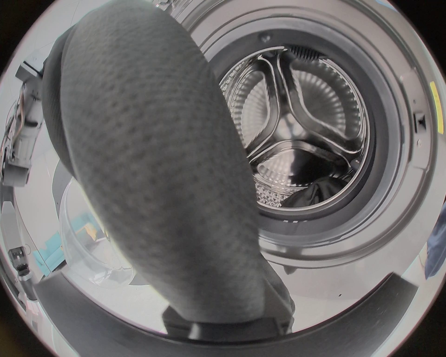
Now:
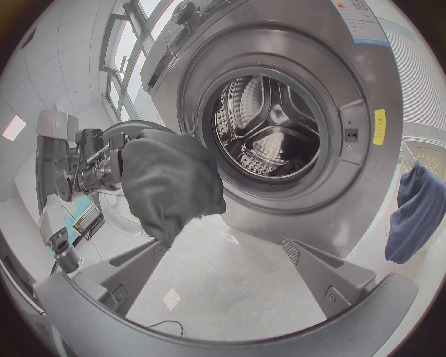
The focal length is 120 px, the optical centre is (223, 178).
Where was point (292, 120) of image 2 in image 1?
[307, 130]
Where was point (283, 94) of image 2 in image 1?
[293, 100]
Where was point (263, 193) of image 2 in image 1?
[284, 236]
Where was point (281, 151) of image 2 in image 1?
[294, 173]
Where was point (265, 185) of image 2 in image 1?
[283, 223]
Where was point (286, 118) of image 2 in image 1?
[300, 130]
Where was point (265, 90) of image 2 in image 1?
[272, 98]
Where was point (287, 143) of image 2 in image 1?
[302, 163]
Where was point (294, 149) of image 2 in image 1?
[311, 169]
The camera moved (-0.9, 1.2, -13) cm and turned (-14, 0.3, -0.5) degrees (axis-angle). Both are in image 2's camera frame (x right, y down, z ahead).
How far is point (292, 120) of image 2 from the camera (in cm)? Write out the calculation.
Match in image 1: (307, 130)
Lens distortion: too large to triangulate
Estimated depth ≈ 39.1 cm
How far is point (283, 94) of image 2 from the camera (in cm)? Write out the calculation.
Match in image 1: (293, 100)
Lens distortion: too large to triangulate
Estimated depth ≈ 35.2 cm
